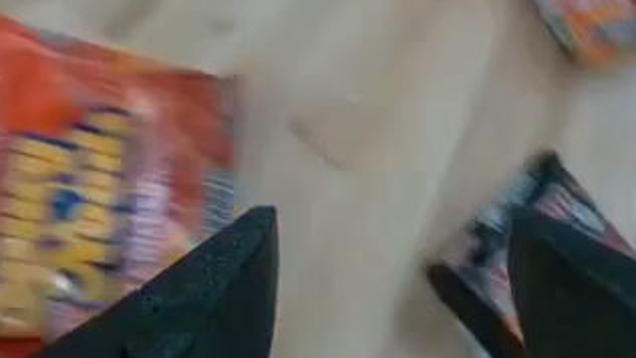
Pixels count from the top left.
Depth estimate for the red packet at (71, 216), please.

Approximately 0.237m.

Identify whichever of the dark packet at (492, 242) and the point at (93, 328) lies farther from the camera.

The dark packet at (492, 242).

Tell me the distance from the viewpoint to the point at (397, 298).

Approximately 0.324m.

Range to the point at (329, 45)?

Approximately 0.357m.

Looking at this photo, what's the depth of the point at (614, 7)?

Approximately 0.418m.

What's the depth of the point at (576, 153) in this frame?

Approximately 0.412m.

